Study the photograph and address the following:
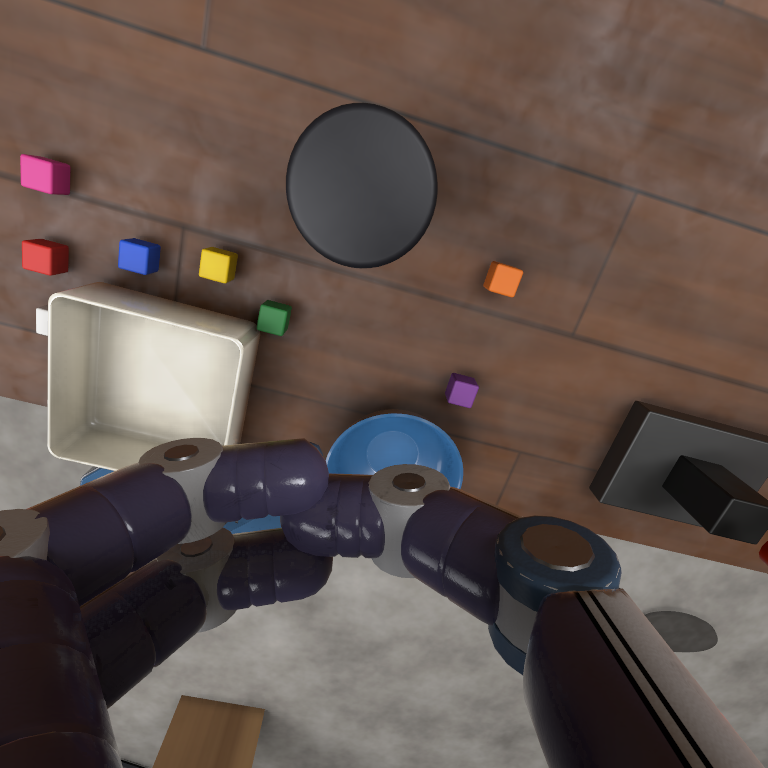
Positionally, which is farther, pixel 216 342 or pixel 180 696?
pixel 180 696

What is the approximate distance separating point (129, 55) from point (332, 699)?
2.146 meters

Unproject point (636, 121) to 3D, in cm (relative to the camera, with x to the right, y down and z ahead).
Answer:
(18.5, -19.3, 32.8)

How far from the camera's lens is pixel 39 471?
1415 mm

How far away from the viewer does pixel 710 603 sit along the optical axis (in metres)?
1.653

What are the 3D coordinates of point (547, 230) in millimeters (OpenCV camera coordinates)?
(130, -122, 355)

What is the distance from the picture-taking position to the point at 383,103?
0.322 metres

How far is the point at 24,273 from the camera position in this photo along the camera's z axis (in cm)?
36.3

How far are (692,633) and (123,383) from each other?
213.3cm

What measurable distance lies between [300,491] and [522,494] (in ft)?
1.307

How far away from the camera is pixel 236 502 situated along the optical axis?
0.090m

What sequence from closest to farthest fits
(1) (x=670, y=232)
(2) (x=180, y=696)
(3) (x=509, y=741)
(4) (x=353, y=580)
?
(1) (x=670, y=232) → (4) (x=353, y=580) → (2) (x=180, y=696) → (3) (x=509, y=741)

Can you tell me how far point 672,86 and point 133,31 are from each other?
1.243 feet

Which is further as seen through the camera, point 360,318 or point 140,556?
point 360,318

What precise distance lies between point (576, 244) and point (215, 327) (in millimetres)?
291

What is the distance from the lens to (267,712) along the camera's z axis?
185.2 cm

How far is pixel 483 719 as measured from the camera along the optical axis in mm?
1883

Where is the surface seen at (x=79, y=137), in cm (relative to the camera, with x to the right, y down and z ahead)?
(-22.3, -18.1, 32.8)

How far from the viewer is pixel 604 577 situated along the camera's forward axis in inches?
2.78

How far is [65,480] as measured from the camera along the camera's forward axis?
4.684ft

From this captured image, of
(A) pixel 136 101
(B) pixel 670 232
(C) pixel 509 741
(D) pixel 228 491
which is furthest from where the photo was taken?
(C) pixel 509 741

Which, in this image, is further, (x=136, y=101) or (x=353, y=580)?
(x=353, y=580)

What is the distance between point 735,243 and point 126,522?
45.5 centimetres
